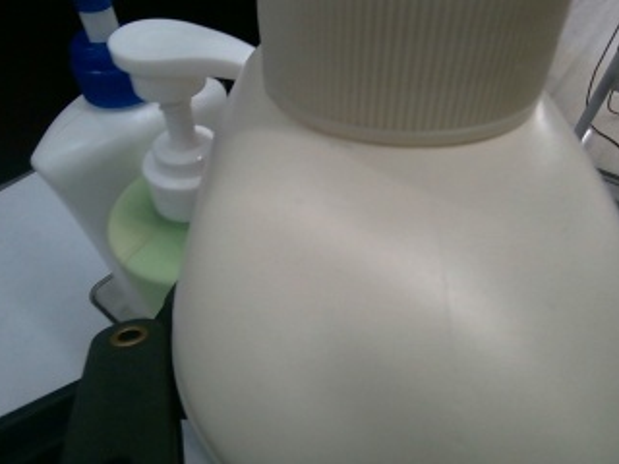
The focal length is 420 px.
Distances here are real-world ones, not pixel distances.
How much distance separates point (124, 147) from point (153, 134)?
14 millimetres

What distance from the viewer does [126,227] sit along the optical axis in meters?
0.17

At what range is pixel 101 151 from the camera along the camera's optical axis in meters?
0.19

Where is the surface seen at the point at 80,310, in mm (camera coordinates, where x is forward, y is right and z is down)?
(363, -195, 67)

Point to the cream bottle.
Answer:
(416, 290)

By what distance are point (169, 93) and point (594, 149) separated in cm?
173.0

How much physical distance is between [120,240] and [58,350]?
0.23m

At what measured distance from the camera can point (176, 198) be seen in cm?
15.9

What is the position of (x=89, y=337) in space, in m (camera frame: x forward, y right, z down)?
(0.346, -0.178, 0.086)

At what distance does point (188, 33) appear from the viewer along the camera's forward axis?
0.433ft

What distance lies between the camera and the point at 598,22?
6.994 ft

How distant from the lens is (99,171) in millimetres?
193

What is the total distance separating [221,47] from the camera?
0.13 meters

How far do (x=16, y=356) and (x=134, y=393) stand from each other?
0.35 m

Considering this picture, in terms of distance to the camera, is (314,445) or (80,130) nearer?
(314,445)

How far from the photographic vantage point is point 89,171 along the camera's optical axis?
7.52 inches

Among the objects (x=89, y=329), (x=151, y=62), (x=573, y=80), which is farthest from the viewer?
(x=573, y=80)

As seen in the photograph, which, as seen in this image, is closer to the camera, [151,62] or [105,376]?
[105,376]
